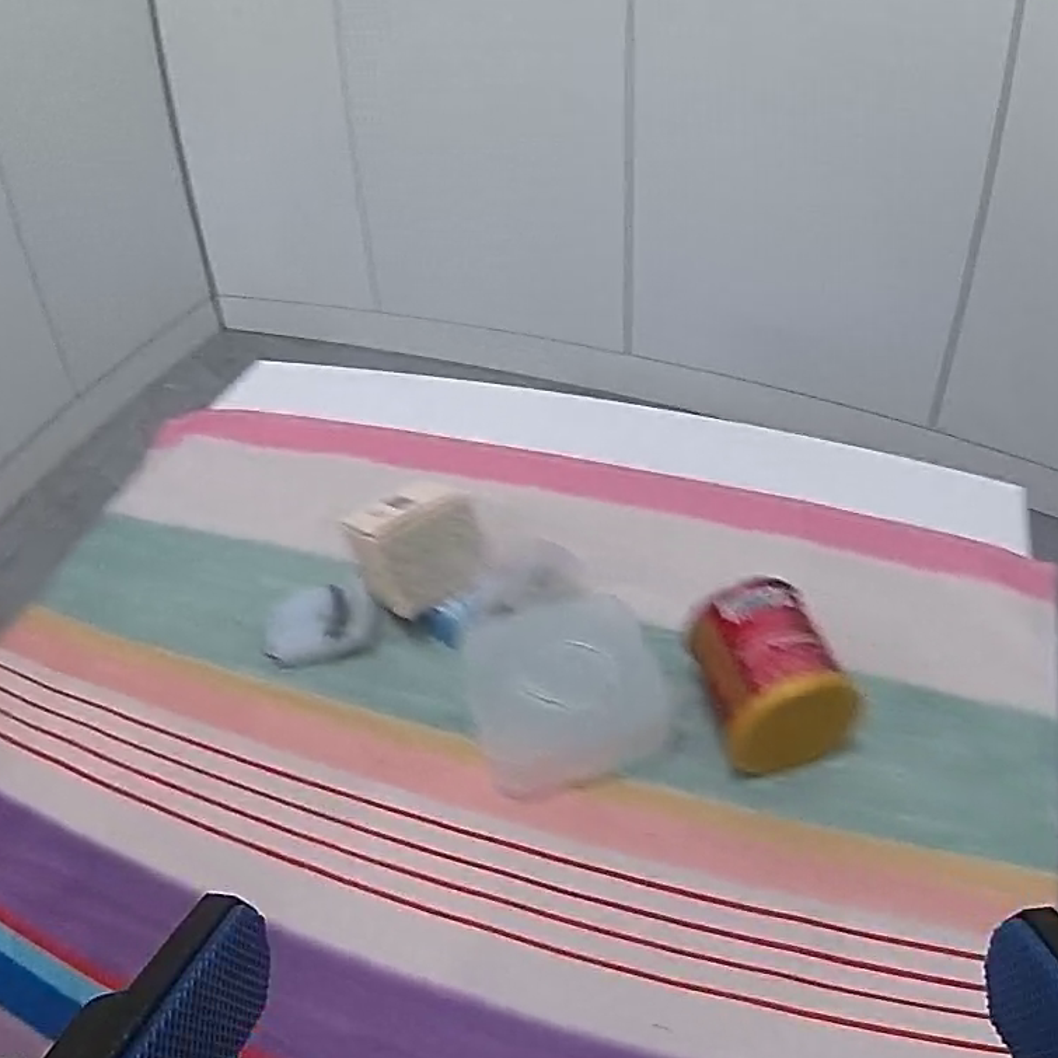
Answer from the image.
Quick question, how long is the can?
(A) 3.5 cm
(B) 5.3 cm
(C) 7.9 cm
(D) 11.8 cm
C
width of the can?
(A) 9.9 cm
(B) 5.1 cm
B
